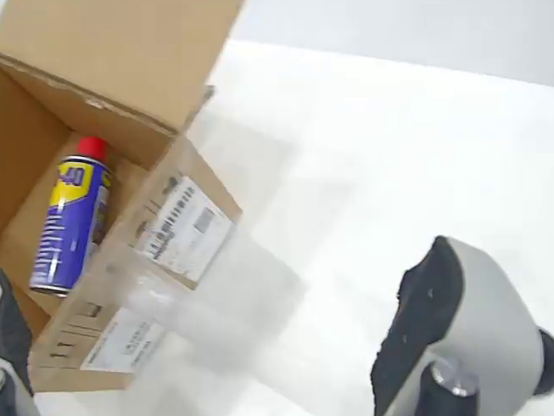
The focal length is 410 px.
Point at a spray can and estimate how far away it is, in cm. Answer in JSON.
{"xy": [76, 210], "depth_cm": 45.8}
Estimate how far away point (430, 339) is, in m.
0.085
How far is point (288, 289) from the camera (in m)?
0.411
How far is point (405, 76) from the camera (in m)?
0.439
